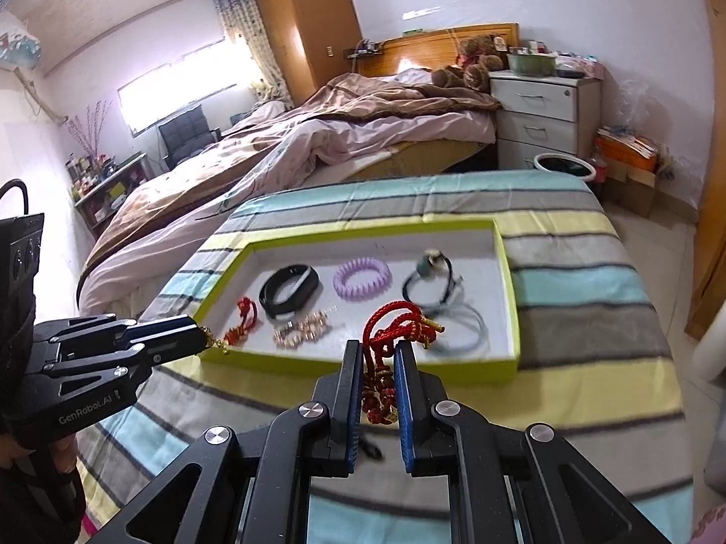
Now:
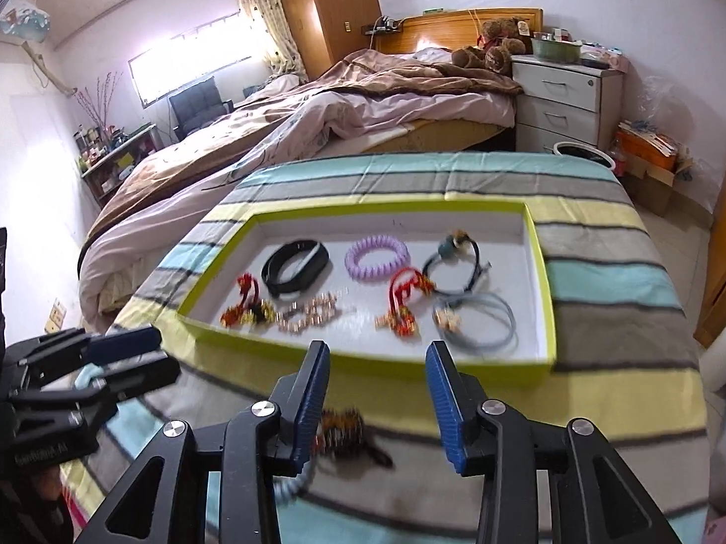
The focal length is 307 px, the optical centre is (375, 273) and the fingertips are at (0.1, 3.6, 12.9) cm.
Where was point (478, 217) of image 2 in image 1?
[452, 236]
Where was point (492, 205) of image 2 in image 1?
[465, 224]
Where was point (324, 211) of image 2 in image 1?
[313, 238]
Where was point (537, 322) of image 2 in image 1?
[507, 326]
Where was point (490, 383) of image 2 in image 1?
[460, 381]
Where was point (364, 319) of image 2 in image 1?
[352, 332]
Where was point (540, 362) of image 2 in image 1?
[505, 359]
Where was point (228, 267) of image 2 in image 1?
[227, 292]
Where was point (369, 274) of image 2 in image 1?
[355, 293]
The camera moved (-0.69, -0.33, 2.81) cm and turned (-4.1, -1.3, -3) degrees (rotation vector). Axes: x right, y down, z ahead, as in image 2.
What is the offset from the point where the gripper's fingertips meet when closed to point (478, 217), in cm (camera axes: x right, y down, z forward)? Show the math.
In image 1: (452, 236)
Lens distortion: too large to triangulate
Estimated depth ≈ 25.2 cm
Right of the camera ≈ 8.9 cm
Down from the camera ≈ -4.8 cm
Offset = (right, down, depth) − fingertips = (8.9, -4.8, 25.2) − (0.1, 3.6, 12.9) = (8.8, -8.4, 12.3) cm
Between the fingers? no
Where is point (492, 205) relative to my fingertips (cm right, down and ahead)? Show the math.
In image 1: (465, 224)
Lens distortion: too large to triangulate
Estimated depth ≈ 24.3 cm
Right of the camera ≈ 10.0 cm
Down from the camera ≈ -5.8 cm
Offset = (right, down, depth) − fingertips = (10.0, -5.8, 24.3) − (0.1, 3.6, 12.9) = (9.9, -9.4, 11.4) cm
Between the fingers? no
